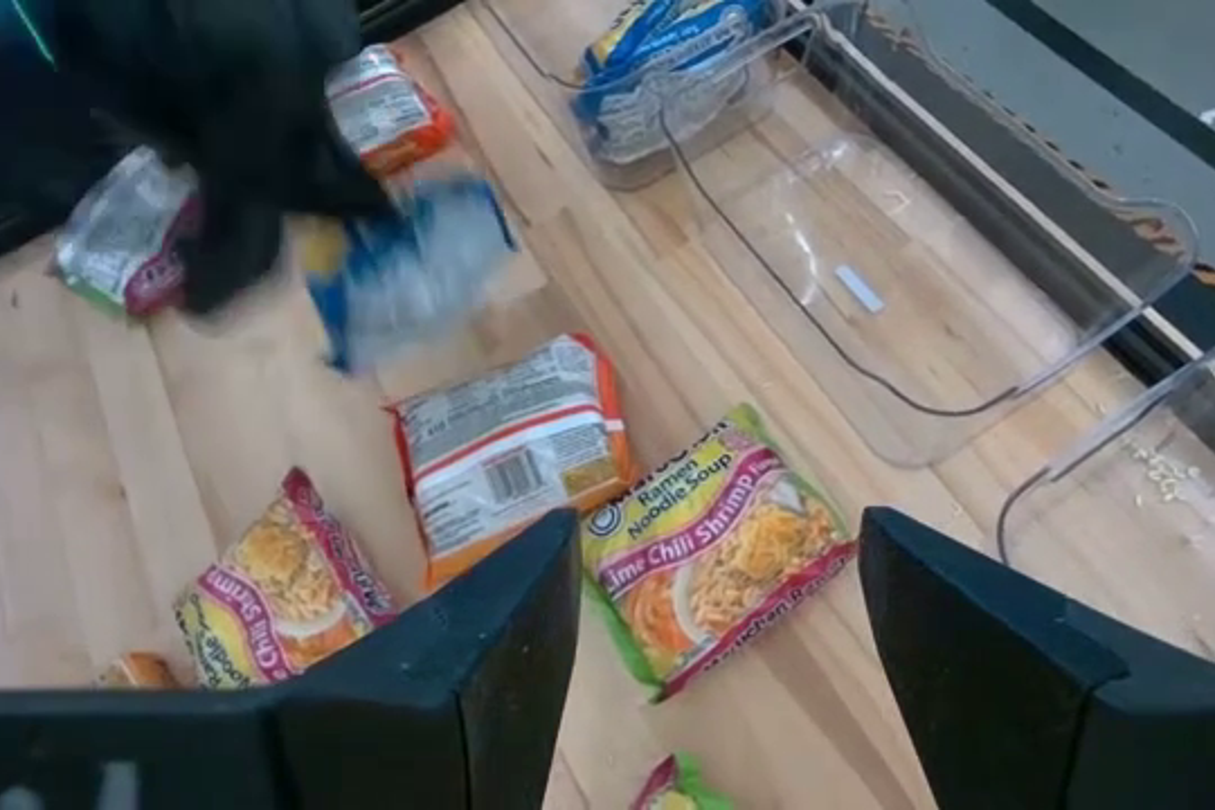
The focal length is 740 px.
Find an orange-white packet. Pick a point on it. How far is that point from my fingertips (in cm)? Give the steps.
Where the fingertips would meet: at (734, 536), depth ≈ 10.9 cm
Orange-white packet: at (514, 448), depth ≈ 41.5 cm
Forward = object depth − fingertip depth = 41.5 − 10.9 = 30.6 cm
Right of the fingertips ≈ -9.4 cm
Down from the fingertips ≈ 0.3 cm
Straight-line distance = √(forward² + right² + down²) = √(30.6² + (-9.4)² + 0.3²) = 32.0 cm
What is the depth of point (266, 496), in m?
0.475
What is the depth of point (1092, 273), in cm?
43.9
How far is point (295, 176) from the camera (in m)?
0.314
